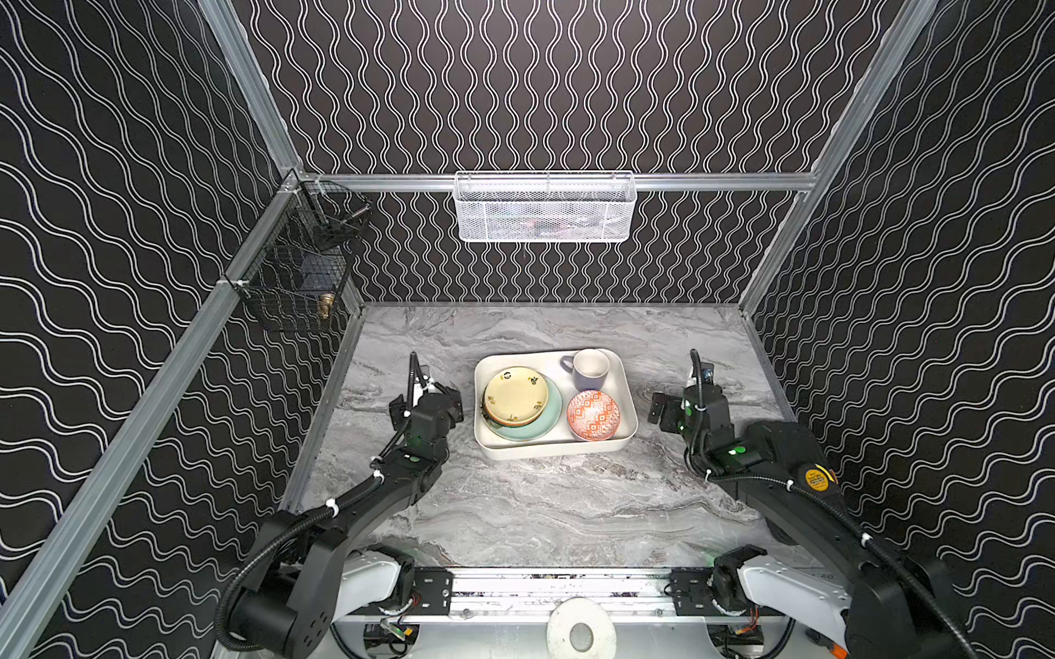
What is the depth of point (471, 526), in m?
0.839
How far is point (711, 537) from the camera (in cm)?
82.3
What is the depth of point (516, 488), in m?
0.888
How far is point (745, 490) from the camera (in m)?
0.575
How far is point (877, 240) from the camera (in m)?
0.787
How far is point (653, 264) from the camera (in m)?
1.160
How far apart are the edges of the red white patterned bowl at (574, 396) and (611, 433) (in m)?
0.117
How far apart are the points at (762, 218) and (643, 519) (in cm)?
79.1
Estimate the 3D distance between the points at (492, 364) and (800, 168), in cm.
84.7
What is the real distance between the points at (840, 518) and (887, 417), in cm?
40.2
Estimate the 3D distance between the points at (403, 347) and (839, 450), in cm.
106.8
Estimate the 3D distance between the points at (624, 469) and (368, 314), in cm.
83.6
